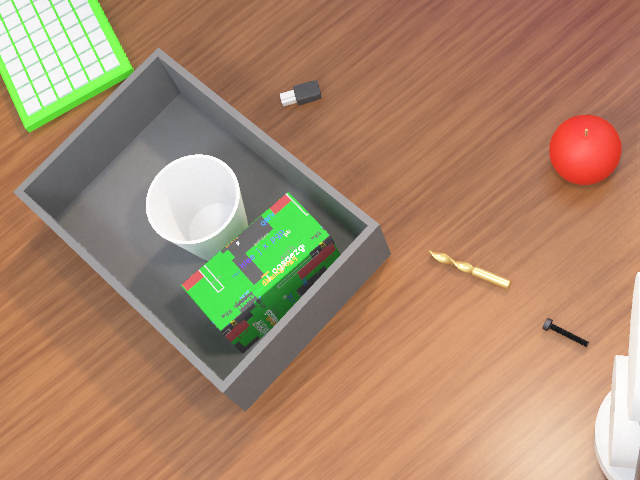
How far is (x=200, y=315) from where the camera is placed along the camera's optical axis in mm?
1012

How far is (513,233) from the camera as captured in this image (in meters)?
0.983

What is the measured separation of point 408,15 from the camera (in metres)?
1.091

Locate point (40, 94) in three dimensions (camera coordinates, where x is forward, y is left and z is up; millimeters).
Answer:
(1126, 298, 155)

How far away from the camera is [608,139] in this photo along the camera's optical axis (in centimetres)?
94.0

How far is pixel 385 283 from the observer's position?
0.990 metres

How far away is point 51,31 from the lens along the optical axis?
1.154 meters

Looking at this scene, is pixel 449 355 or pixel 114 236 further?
pixel 114 236

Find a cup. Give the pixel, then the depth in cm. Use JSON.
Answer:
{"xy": [197, 205], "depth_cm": 104.1}

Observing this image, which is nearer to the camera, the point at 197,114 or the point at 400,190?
the point at 400,190

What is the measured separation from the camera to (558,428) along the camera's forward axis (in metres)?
0.910

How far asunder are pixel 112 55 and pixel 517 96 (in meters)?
0.428

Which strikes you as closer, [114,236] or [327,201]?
[327,201]

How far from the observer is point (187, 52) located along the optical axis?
112.9 centimetres

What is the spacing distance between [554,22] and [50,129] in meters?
0.535

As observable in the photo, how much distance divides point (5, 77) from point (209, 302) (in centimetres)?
39.8

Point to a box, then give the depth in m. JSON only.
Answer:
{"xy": [262, 272], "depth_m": 0.934}

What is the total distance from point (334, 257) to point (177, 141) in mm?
229

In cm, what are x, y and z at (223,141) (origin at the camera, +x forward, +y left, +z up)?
(107.7, 9.8, 10.0)
